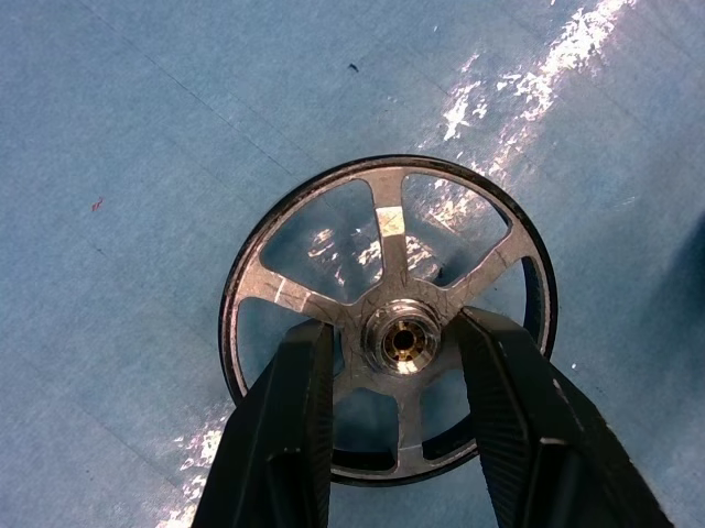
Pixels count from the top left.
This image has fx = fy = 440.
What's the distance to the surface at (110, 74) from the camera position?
Depth: 123 mm.
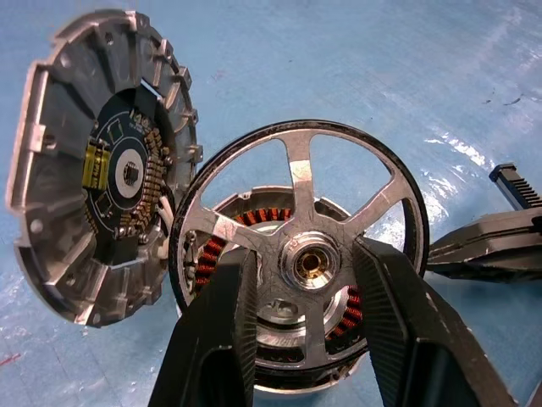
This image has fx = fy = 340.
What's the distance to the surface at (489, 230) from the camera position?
Depth: 161 mm.
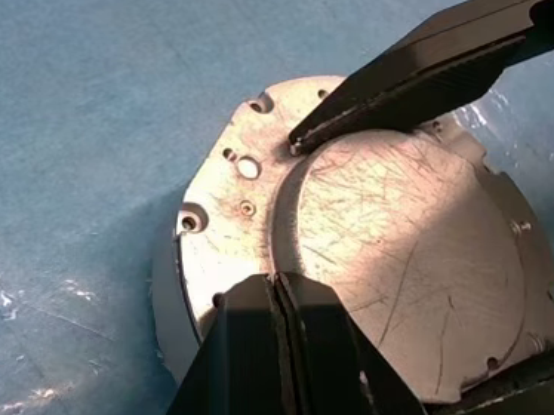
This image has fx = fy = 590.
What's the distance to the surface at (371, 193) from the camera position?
Depth: 126 mm.
